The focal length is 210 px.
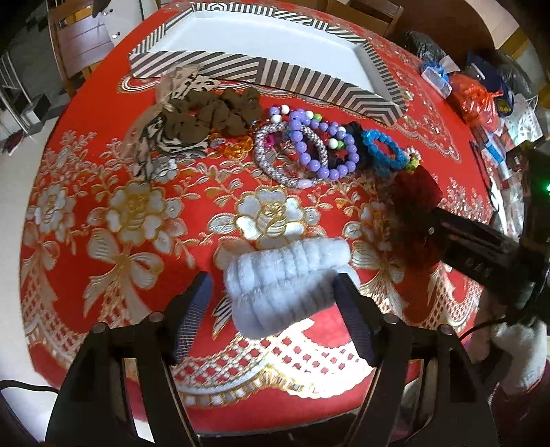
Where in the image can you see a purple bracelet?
(323, 144)

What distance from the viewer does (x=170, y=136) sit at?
5.39 inches

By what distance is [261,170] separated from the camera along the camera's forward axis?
16.2 cm

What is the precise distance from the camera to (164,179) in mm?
142

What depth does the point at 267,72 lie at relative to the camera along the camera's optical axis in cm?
17.1

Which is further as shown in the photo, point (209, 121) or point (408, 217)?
point (408, 217)

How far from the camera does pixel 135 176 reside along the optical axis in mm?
132

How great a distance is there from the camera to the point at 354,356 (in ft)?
0.451

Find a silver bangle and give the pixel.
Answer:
(275, 161)

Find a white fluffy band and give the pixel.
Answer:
[285,275]

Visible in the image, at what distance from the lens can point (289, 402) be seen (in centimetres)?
11.6

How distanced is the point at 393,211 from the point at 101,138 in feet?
0.950

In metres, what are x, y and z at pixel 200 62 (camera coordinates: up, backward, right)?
(0.162, -0.155, -0.072)

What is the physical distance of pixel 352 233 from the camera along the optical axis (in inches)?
6.52

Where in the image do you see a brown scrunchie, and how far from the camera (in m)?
[220, 115], 0.142 m

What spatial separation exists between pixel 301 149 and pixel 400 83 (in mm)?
360

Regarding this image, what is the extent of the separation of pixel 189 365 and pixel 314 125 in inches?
8.52

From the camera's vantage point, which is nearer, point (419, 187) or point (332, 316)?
point (332, 316)

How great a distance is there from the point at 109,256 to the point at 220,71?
197 mm

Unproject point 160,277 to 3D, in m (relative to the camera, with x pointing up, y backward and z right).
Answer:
(-0.035, -0.124, -0.075)

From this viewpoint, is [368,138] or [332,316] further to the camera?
[368,138]
